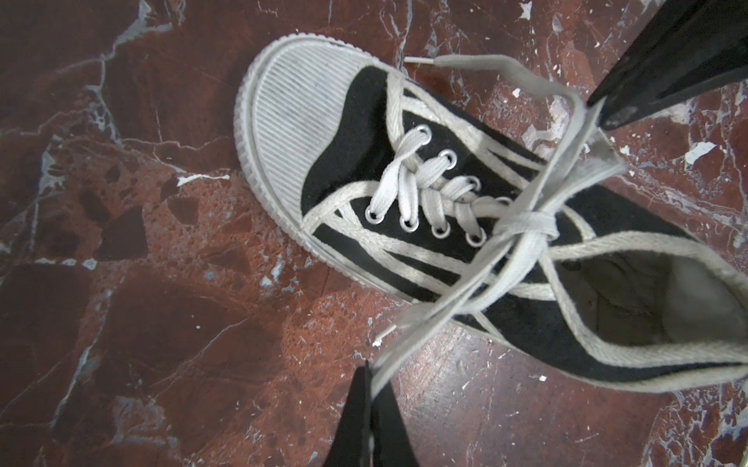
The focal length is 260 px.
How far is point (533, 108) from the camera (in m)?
0.171
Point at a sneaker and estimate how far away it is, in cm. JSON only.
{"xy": [411, 239], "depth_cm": 11.8}
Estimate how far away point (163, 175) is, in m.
0.142
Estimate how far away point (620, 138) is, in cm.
18.0
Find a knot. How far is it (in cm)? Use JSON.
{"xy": [528, 221], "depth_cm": 9.1}
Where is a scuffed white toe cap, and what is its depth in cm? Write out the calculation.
Location: (300, 76)
Edges: (253, 188), (329, 38)
Size in pixels = √((329 - 253)² + (188 - 38)²) = 168 px
Real size ≈ 7.1 cm
Distance from the camera = focal length × real size / size in pixels = 260 × 7.1 / 168 = 11.0 cm
